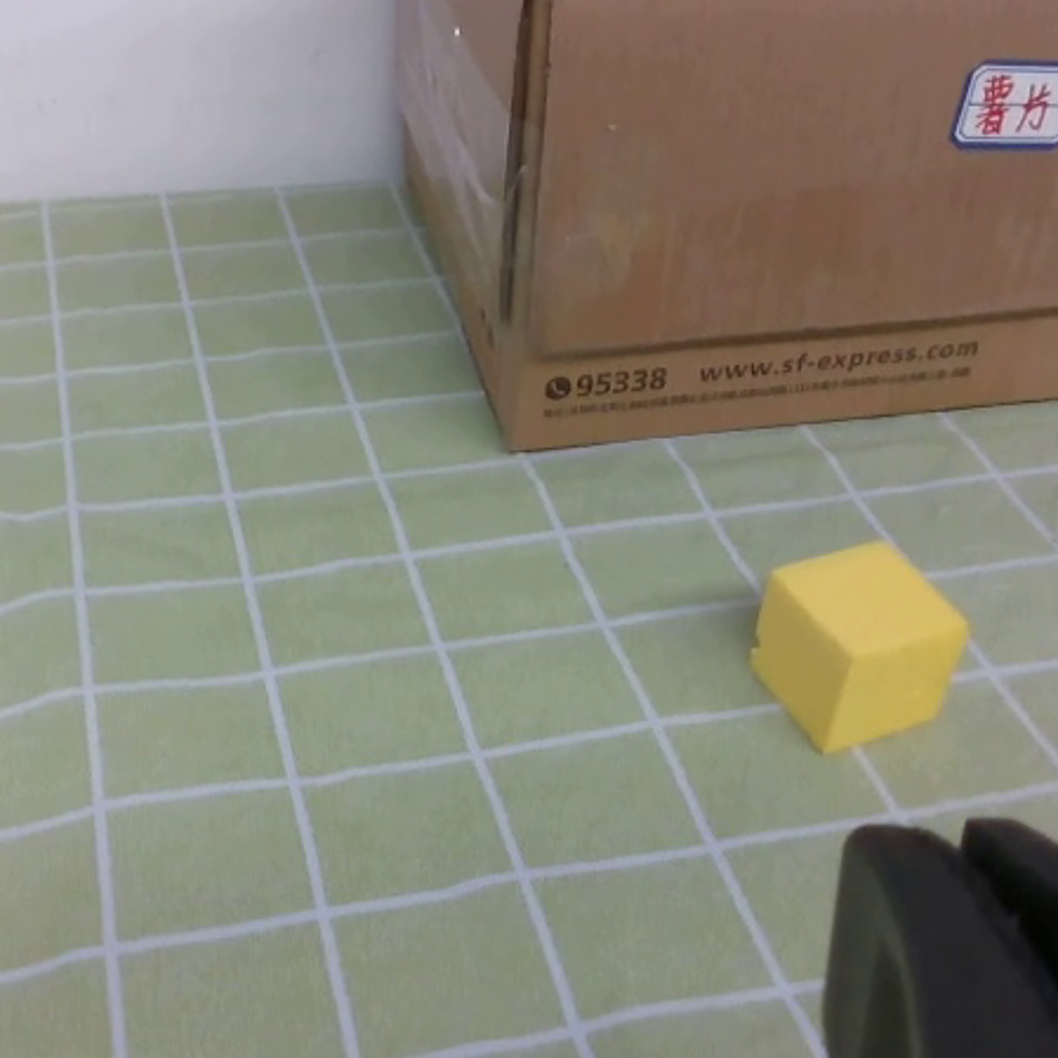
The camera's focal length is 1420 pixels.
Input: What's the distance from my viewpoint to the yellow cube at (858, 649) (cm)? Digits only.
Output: 35.2
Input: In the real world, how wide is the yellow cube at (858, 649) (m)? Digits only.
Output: 0.053
